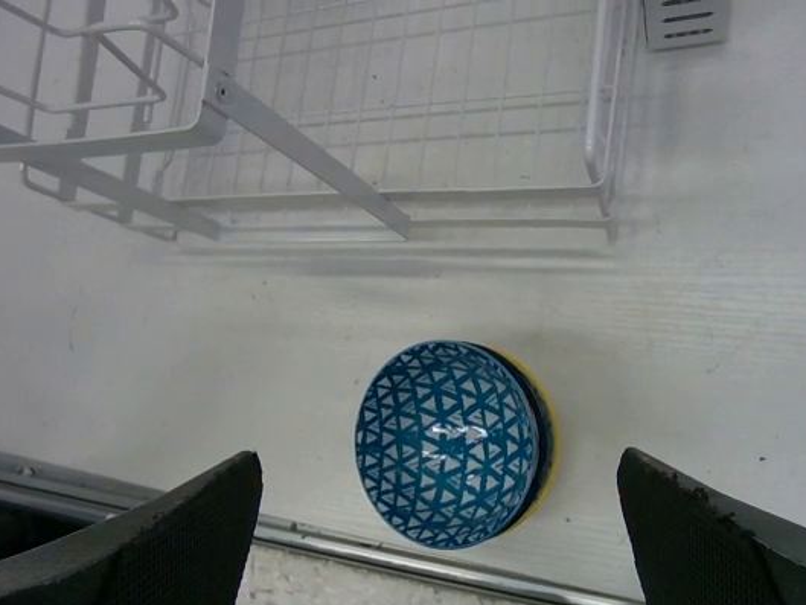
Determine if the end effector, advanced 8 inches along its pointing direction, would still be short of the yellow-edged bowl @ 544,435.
no
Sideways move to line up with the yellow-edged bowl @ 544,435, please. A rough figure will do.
right by 2 inches
